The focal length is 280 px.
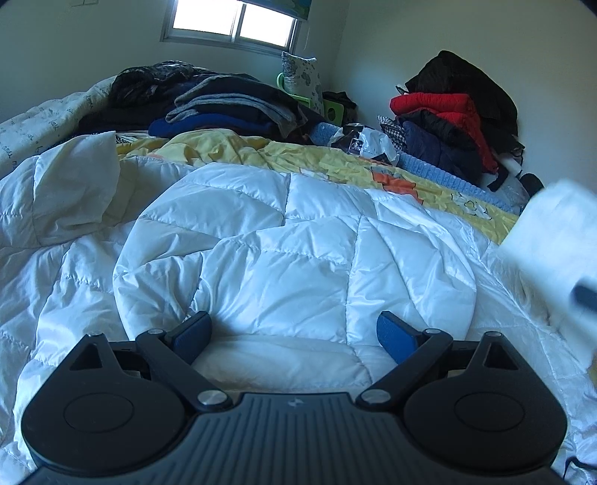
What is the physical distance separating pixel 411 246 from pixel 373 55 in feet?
8.348

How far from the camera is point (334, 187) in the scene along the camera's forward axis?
9.58 inches

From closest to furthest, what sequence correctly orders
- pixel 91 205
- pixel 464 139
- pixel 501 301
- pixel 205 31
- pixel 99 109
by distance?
pixel 91 205
pixel 501 301
pixel 99 109
pixel 464 139
pixel 205 31

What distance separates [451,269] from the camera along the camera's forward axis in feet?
0.597

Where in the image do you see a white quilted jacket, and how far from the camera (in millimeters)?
[291, 246], 179 millimeters

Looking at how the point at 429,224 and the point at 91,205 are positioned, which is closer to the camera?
the point at 91,205

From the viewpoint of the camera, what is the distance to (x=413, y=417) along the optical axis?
49mm

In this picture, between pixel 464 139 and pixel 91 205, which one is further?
pixel 464 139

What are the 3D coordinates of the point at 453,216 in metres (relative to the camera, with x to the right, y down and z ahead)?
(0.191, -0.039, 0.294)

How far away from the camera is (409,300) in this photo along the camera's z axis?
0.539 feet

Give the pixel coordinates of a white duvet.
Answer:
[56,194]

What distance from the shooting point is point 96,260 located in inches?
5.52

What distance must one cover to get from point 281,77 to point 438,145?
1.211 metres

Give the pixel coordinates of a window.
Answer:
(234, 22)

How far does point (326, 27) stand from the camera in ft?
6.429

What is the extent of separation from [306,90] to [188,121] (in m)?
1.601

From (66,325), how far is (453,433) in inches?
6.42

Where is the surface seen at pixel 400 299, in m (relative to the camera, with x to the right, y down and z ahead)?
(0.066, 0.031, 0.164)

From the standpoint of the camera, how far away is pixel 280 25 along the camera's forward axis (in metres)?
1.735

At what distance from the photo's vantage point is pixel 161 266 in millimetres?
147
